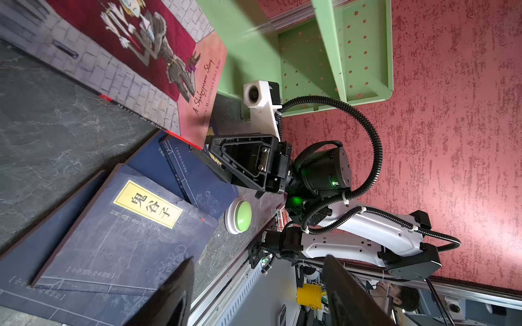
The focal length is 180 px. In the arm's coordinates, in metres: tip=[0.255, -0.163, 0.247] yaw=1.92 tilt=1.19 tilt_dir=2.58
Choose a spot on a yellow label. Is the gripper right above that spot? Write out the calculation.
Yellow label: at (136, 199)
Where the gripper would land: (78, 227)
Error right in the image ≈ 0.053 m
Error up in the image ≈ 0.024 m
Image right, in the arm's axes = (cos(yaw), sin(yaw)) = (cos(1.92), sin(1.92)) = (-0.342, 0.940)
Image up, in the arm's axes = (-sin(yaw), cos(yaw)) = (-0.940, -0.342)
Move = error right · image right + error up · image up = 0.053 · (-0.342, 0.940) + 0.024 · (-0.940, -0.342) = (-0.041, 0.042) m
Goal = tip + move = (0.255, -0.163) + (-0.041, 0.042) = (0.214, -0.121) m
Length of the move = √((-0.041)² + 0.042²) = 0.059 m
Lined up (within 0.02 m)? 0.059 ≥ 0.02, so no
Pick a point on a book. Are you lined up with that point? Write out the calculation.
Book: at (144, 51)
Where the gripper would land: (78, 227)
Error right in the image ≈ -0.013 m (measured in the arm's xy plane; from this camera angle, the point appears right of the landing spot)
Error up in the image ≈ 0.139 m
Image right, in the arm's axes = (cos(yaw), sin(yaw)) = (cos(1.92), sin(1.92)) = (-0.342, 0.940)
Image up, in the arm's axes = (-sin(yaw), cos(yaw)) = (-0.940, -0.342)
Move = error right · image right + error up · image up = -0.013 · (-0.342, 0.940) + 0.139 · (-0.940, -0.342) = (-0.126, -0.060) m
Goal = tip + move = (0.255, -0.163) + (-0.126, -0.060) = (0.129, -0.223) m
Length of the move = √((-0.126)² + (-0.060)²) = 0.140 m
Lined up (within 0.02 m)? 0.140 ≥ 0.02, so no
